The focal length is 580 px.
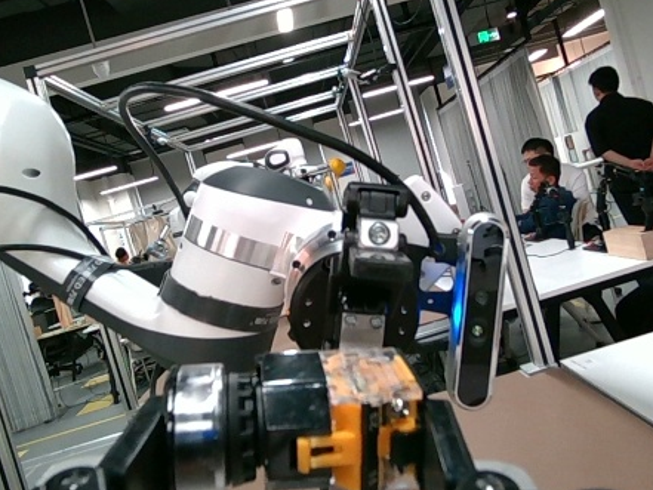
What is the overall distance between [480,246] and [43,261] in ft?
1.050

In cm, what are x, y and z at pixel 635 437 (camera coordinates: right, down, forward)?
(47.5, 29.5, 87.5)

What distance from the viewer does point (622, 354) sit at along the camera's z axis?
1196 mm

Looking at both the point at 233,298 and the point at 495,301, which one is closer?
the point at 495,301

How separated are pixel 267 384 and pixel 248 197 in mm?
221

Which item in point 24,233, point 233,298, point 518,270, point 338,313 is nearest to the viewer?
point 338,313

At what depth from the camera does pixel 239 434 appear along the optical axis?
14.6 cm

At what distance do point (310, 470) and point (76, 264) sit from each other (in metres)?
0.339

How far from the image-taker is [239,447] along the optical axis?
0.146 m

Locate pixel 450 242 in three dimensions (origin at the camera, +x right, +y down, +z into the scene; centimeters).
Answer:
(6.5, -0.2, 29.9)

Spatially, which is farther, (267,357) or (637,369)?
(637,369)

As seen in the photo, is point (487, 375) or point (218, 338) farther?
point (218, 338)

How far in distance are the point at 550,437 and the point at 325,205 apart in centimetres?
76.9

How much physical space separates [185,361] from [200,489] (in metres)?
0.251

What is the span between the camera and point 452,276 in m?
0.295

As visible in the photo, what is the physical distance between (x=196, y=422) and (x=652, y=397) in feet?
3.448

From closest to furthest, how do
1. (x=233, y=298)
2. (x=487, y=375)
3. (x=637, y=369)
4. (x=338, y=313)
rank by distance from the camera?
(x=338, y=313) < (x=487, y=375) < (x=233, y=298) < (x=637, y=369)

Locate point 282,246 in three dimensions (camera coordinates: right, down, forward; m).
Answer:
(-0.027, 0.001, 0.359)

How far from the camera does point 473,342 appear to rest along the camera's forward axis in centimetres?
29.7

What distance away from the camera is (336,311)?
27.8 centimetres

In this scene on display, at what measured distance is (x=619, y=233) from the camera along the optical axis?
2060mm

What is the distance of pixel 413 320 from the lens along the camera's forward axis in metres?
0.279

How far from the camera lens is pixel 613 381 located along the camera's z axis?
1.083 m
